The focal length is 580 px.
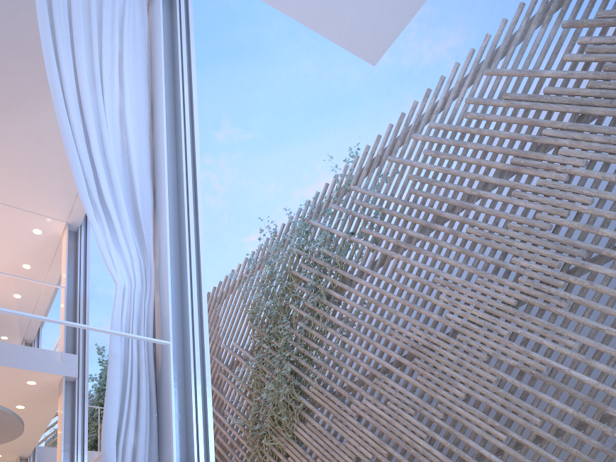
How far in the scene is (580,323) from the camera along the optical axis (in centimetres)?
288

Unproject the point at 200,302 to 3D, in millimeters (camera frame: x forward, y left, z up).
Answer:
(2363, 420, -263)

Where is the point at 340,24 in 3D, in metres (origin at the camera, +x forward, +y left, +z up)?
(3.81, -0.17, 1.02)

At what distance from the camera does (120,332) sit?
204cm

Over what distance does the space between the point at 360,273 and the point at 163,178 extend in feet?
6.73

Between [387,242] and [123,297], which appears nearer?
[123,297]

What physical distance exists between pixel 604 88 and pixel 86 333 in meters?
3.28

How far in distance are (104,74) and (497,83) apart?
7.42 ft

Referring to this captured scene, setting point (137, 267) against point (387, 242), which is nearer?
point (137, 267)

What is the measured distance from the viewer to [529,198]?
134 inches

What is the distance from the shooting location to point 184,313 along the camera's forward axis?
2.32 meters

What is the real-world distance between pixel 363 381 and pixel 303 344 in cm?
70

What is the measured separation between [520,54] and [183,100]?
2.05 m

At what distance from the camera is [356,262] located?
444 cm

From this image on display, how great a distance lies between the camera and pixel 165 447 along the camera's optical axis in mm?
1972

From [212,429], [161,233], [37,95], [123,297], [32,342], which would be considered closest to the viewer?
[212,429]

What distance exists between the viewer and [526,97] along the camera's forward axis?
3.70 meters

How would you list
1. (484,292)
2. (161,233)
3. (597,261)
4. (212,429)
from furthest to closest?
(484,292), (597,261), (161,233), (212,429)

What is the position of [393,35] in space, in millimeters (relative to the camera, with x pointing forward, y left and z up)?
(3899, -470, 994)

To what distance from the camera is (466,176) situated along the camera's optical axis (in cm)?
383

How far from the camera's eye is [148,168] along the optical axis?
8.93 feet

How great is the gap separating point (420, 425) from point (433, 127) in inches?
74.6

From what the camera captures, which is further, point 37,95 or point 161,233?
point 37,95
